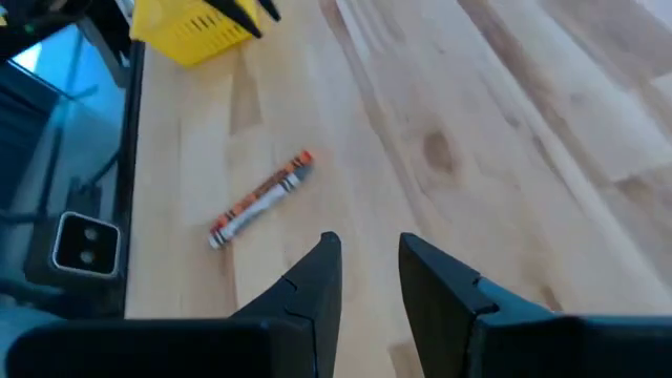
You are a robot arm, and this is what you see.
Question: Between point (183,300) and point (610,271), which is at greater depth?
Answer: Point (183,300)

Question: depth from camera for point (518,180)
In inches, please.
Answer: 7.7 inches

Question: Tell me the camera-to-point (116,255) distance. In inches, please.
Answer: 10.1 inches

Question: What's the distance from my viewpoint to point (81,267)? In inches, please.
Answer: 9.1 inches

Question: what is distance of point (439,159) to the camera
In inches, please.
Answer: 8.6 inches

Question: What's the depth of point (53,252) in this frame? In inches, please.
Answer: 8.7 inches

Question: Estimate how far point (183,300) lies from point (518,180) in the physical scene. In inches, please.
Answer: 9.2 inches

